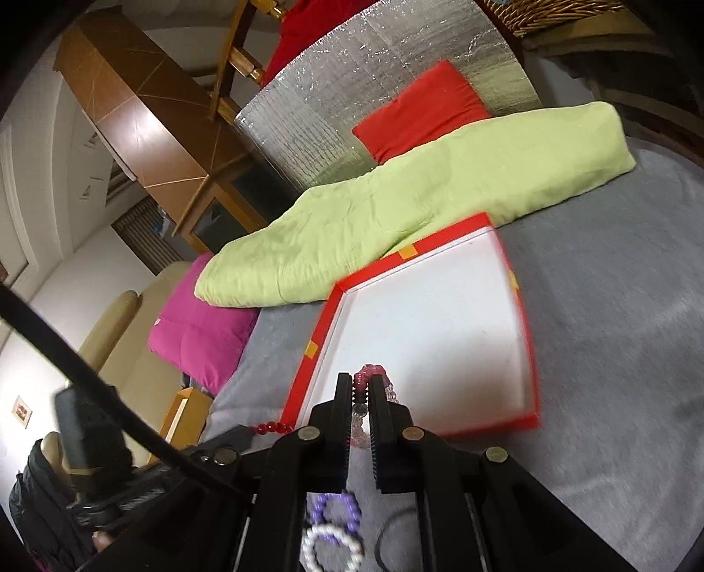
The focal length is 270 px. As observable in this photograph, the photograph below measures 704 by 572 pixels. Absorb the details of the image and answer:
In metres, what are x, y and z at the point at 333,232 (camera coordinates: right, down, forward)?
(-0.040, -0.130, 0.443)

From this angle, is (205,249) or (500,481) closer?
(500,481)

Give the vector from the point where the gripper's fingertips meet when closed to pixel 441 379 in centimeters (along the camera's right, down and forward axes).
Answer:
(7.3, 2.4, 9.4)

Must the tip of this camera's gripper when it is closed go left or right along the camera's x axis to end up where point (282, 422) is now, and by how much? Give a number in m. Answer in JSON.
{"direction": "left", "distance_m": 0.087}

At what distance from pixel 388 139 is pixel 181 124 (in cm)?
81.5

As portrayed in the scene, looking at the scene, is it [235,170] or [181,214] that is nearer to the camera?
[235,170]

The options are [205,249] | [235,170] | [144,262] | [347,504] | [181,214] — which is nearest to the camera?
[347,504]

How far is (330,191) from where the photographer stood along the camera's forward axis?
65.1 cm

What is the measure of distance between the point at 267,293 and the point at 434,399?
1.249ft

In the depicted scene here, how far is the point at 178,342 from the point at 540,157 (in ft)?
2.69

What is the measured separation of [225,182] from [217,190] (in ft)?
0.14

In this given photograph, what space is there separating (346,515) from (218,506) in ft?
0.62

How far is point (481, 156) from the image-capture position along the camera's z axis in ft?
1.01

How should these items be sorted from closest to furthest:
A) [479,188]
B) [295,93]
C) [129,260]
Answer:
[479,188]
[295,93]
[129,260]

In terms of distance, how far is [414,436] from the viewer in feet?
0.25

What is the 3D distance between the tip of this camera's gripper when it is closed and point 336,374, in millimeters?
200

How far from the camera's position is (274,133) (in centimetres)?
82.7

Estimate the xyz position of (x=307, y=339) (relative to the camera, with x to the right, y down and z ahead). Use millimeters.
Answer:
(-81, 49, 437)

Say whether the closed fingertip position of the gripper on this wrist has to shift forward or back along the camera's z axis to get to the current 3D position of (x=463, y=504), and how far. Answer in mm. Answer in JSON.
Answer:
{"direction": "back", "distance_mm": 82}

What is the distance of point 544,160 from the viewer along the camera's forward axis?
23.6 cm

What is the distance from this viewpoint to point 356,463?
221mm

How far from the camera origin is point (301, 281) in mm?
455

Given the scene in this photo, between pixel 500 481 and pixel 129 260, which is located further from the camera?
pixel 129 260

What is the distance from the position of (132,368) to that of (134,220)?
14.345 ft

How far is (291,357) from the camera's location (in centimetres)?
43.2

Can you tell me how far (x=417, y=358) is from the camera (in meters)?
0.26

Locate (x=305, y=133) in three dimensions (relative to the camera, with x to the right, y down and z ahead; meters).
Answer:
(-0.188, -0.638, 0.818)
